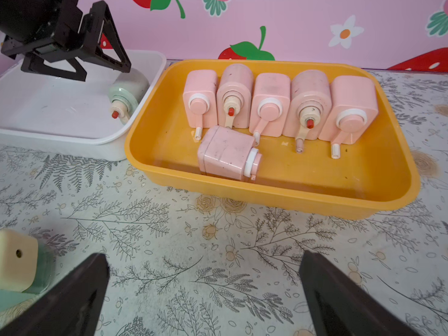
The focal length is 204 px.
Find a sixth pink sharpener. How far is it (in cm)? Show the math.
Position in the image: (225, 151)
Endpoints: (199, 146), (260, 160)
Span in the image = √((260 - 199)² + (160 - 146)²) = 63 px
Real span ≈ 7.5 cm
Depth = focal length · real span / span in the image = 204 · 7.5 / 63 = 24.3 cm
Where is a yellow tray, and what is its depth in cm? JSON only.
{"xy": [293, 192], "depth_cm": 21.8}
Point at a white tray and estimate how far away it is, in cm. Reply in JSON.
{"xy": [41, 107], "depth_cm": 48.1}
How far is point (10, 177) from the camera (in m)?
0.37
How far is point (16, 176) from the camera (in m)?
0.37
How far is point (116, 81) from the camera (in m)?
0.35
